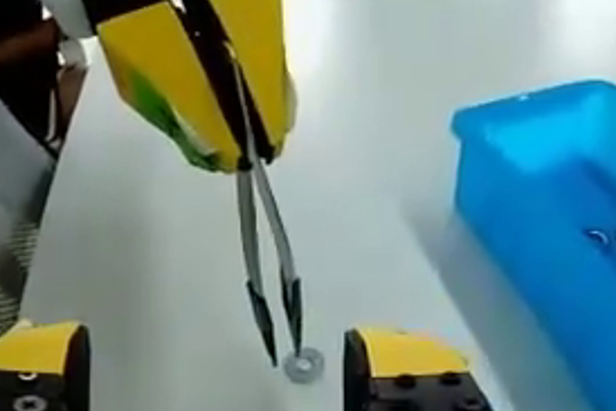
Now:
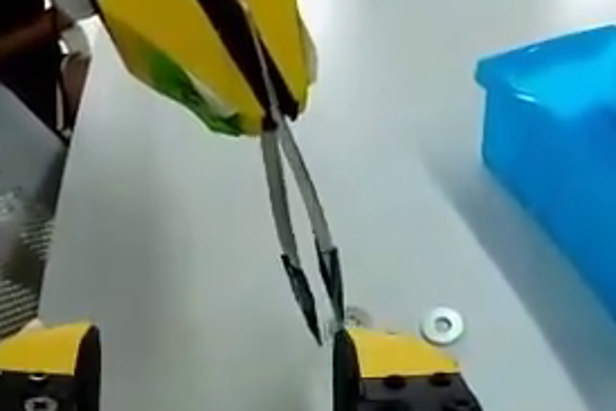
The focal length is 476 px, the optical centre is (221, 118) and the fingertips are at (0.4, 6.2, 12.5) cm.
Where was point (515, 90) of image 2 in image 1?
[490, 142]
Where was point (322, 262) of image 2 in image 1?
[285, 292]
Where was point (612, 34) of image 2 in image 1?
[593, 89]
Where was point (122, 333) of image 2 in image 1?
[106, 340]
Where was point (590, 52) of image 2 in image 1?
[569, 106]
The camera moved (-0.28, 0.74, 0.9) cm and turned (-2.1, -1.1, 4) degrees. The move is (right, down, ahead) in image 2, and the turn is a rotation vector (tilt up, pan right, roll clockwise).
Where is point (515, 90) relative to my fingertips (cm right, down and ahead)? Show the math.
In image 1: (490, 142)
Lens distortion: too large to triangulate
Depth by eye ~ 17.1 cm
Right of the camera ~ 12.3 cm
Down from the camera ~ -1.1 cm
Offset = (right, down, depth) - fingertips = (12.3, -1.1, 17.1) - (0.4, 6.2, 12.5) = (11.9, -7.3, 4.6) cm
Between the fingers? no
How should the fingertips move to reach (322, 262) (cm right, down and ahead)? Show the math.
In image 1: (285, 292)
Lens distortion: small
With the camera's turn undone = (285, 292) rotated by (2.1, 1.1, -4) degrees = (305, 268)
Parallax in x = 305 - 322 = -17 px
Pixels from centre = 305 - 221 = 84 px
Depth = (focal length * move right - pixels from centre * move ahead) / parallax = (476 * (-0.28) - 84 * 0.9) / (-17) = (-133.28 - 75.6) / (-17) = -208.88 / (-17) = 12.3 cm
Right of the camera ~ 2.8 cm
Down from the camera ~ 3.9 cm
Offset = (right, down, depth) - fingertips = (2.8, 3.9, 12.3) - (0.4, 6.2, 12.5) = (2.4, -2.3, -0.2) cm
Between the fingers? no
